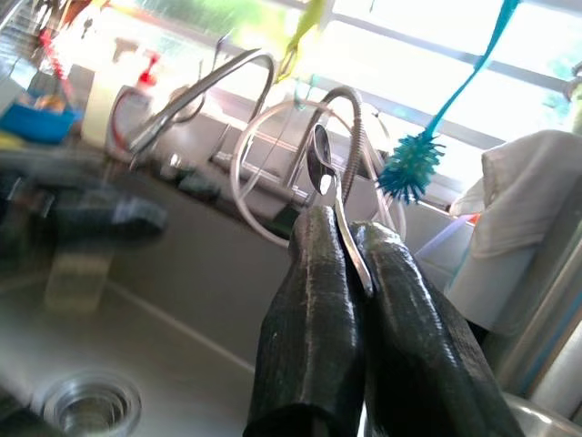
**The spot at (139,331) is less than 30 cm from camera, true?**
no

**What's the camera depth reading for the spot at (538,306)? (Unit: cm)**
29.9 cm or so.

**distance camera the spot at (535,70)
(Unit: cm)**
49.9 cm from the camera.

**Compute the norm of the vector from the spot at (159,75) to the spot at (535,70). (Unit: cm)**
Straight line: 57.7 cm.

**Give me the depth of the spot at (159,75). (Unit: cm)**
Estimated at 63.0 cm.

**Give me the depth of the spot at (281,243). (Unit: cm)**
The depth is 53.3 cm.

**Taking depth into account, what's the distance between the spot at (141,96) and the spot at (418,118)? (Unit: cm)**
Around 44.7 cm.

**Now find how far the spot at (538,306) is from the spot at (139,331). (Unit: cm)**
That's roughly 53.0 cm.

